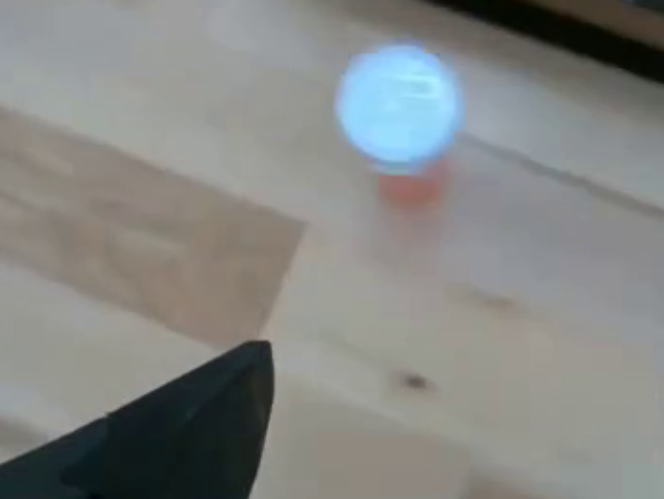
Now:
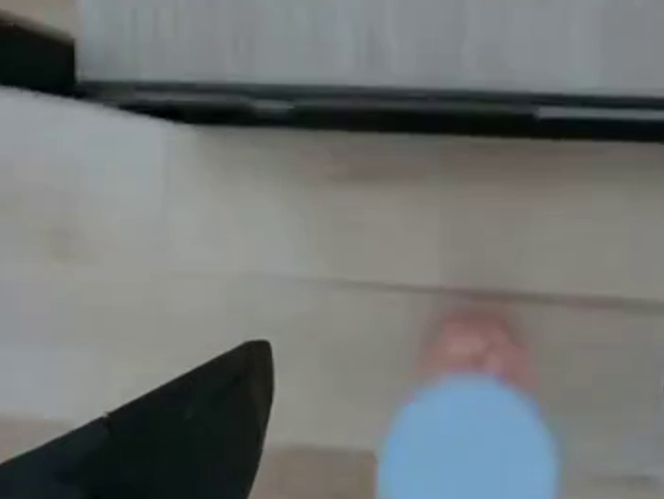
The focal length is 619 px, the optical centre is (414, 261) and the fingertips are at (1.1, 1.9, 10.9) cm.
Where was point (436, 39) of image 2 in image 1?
out of view
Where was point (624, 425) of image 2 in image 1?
[508, 256]
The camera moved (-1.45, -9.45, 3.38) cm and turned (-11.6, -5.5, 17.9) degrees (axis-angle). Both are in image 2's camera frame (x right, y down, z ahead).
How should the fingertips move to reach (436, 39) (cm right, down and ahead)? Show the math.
Match in image 1: out of view, so can't triangulate
Depth: about 11.3 cm
Right of the camera = (x - centre x) * depth / focal length = (436 - 414) * 11.3 / 619 = 0.4 cm
Down from the camera = (y - centre y) * depth / focal length = (39 - 261) * 11.3 / 619 = -4.1 cm
From the fingertips = (right, down, depth) - fingertips = (0.4, -4.1, 11.3) - (1.1, 1.9, 10.9) = (-0.7, -6.0, 0.4) cm
If I closed now, would that point be between the fingertips? no
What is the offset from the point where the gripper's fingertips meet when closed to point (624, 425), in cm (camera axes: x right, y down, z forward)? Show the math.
Match in image 1: (508, 256)
Lens distortion: small
Corrected for the turn = (508, 256) rotated by (11.6, 5.5, -17.9) degrees = (546, 89)
Parallax in y = 89 - 425 = -336 px
Pixels from centre = 89 - 261 = -172 px
Depth = (focal length * move down - pixels from centre * move ahead) / parallax = (619 * (-9.45) - (-172) * 3.38) / (-336) = (-5849.55 - (-581.36)) / (-336) = -5268.19 / (-336) = 15.7 cm
Right of the camera = (x - centre x) * depth / focal length = (624 - 414) * 15.7 / 619 = 5.3 cm
Down from the camera = (y - centre y) * depth / focal length = (425 - 261) * 15.7 / 619 = 4.2 cm
From the fingertips = (right, down, depth) - fingertips = (5.3, 4.2, 15.7) - (1.1, 1.9, 10.9) = (4.2, 2.3, 4.8) cm
If I closed now, would that point be between the fingertips? no
